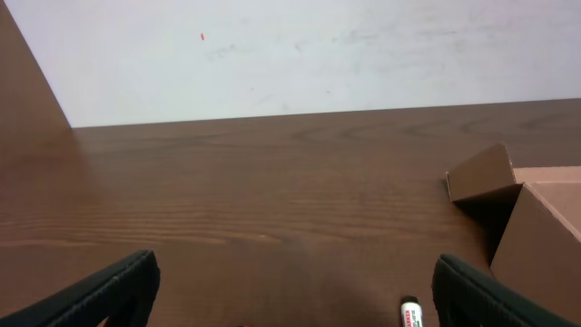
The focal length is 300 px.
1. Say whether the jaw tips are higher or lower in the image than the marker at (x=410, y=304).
higher
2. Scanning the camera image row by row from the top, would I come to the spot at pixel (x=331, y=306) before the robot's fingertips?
no
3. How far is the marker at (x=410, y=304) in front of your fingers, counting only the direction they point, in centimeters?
approximately 9.4 cm
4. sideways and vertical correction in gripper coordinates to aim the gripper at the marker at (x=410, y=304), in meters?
0.097 m to the right, 0.137 m down
